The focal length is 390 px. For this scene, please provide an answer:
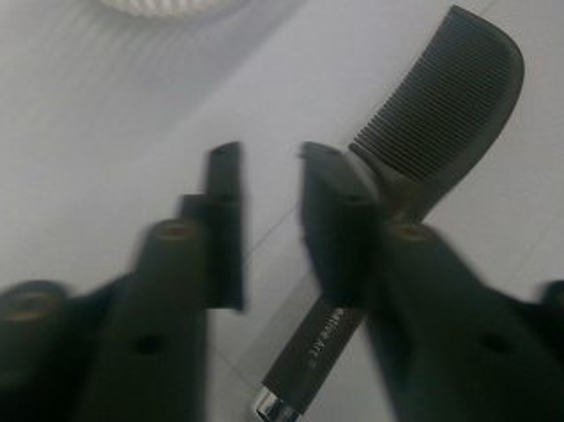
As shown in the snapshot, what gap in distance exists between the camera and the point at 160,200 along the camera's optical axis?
16.4 centimetres

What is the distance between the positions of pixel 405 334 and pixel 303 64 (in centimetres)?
15.5

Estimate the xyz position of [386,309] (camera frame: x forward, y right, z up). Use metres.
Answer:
(0.074, 0.019, -0.019)

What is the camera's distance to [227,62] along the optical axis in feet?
0.60

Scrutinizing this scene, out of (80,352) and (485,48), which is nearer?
(80,352)

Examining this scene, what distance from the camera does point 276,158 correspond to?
0.18 m

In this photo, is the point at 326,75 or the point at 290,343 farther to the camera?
the point at 326,75

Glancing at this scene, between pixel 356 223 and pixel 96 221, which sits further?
pixel 96 221

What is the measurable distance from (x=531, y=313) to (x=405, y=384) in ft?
0.08

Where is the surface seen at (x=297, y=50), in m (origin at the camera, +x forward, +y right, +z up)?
(0.190, 0.007, 0.079)

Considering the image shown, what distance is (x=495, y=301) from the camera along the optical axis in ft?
0.22

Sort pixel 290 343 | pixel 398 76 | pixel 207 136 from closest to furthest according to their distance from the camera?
1. pixel 290 343
2. pixel 207 136
3. pixel 398 76

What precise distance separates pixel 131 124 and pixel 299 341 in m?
0.12

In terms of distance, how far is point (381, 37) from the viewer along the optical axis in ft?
0.65

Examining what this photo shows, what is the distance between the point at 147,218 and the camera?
161mm

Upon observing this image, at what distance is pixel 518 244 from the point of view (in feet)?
0.61

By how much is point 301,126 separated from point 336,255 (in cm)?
10.3

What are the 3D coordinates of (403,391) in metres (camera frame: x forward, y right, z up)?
(0.067, 0.021, -0.031)

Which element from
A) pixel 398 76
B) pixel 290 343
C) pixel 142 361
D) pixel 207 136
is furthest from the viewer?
pixel 398 76

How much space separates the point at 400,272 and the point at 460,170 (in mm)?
129

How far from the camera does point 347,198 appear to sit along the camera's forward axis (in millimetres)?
90

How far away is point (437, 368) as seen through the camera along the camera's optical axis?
5.5cm

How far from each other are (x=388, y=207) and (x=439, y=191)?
0.03 metres
